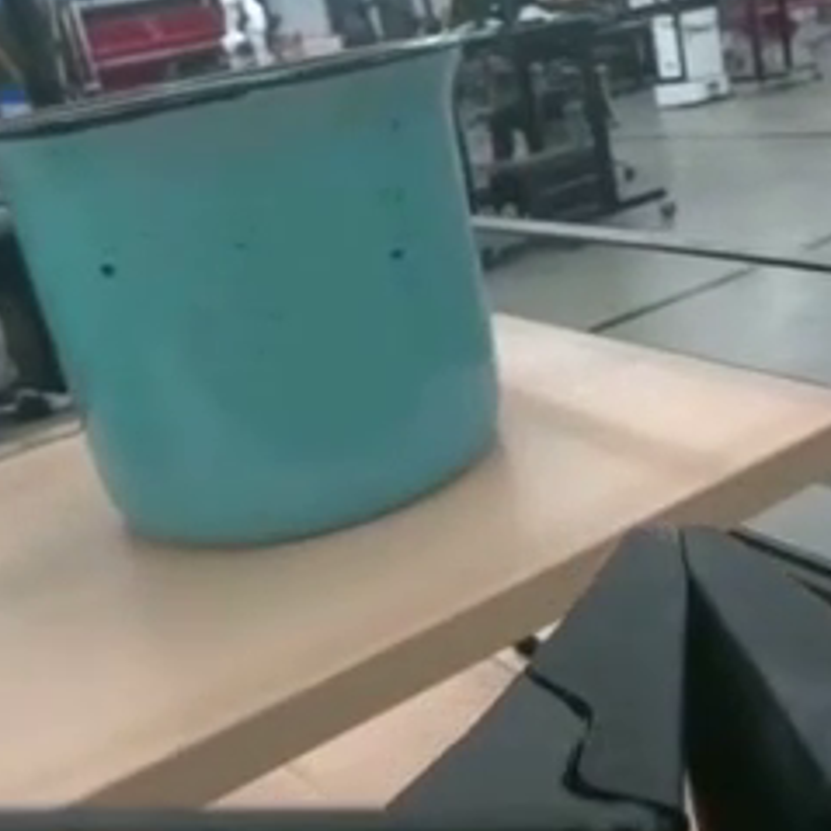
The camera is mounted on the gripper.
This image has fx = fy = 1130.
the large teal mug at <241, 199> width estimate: 0.092 metres
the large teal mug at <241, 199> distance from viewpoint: 0.217 metres
